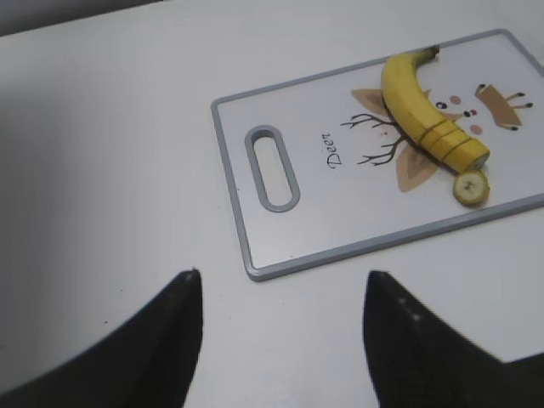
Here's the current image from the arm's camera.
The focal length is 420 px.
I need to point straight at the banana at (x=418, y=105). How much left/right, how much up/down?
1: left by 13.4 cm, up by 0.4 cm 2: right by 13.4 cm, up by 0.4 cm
2
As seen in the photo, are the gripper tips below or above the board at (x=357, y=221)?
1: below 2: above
1
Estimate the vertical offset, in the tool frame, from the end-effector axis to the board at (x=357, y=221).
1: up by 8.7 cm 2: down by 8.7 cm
2
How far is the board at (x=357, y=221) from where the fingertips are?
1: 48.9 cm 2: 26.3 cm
2
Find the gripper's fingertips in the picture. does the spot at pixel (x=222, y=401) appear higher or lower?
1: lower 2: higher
1
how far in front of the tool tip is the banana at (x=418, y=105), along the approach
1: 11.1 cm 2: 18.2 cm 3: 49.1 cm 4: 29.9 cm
4
